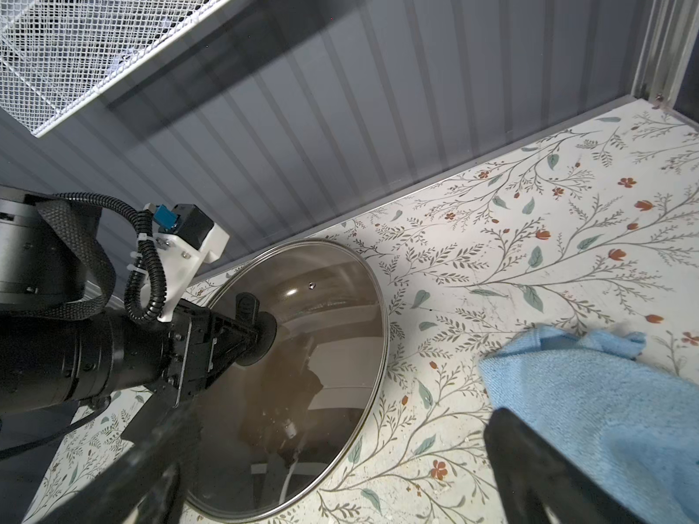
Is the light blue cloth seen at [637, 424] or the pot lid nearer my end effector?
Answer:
light blue cloth
